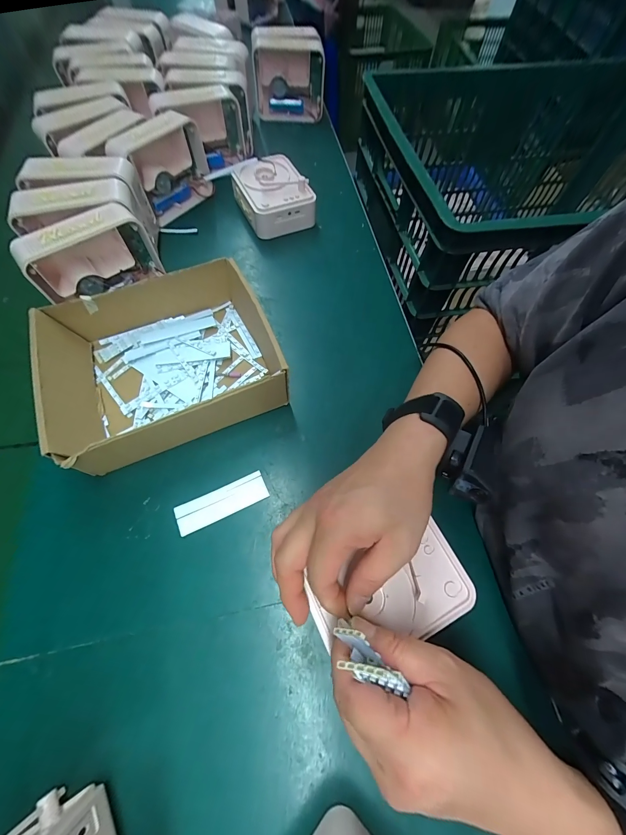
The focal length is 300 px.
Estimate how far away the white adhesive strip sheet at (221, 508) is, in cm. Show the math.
Opposite edges: (176, 524), (264, 484)
Physical size ≈ 9.6 cm
Apparent size = √((264 − 176)² + (524 − 484)²) = 97 px
Depth = focal length × physical size / apparent size = 300 × 9.6 / 97 = 29.7 cm
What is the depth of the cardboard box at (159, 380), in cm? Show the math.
Opposite edges: (34, 410), (279, 344)
Physical size ≈ 27.6 cm
Apparent size = √((279 − 34)² + (410 − 344)²) = 254 px
Depth = focal length × physical size / apparent size = 300 × 27.6 / 254 = 32.6 cm
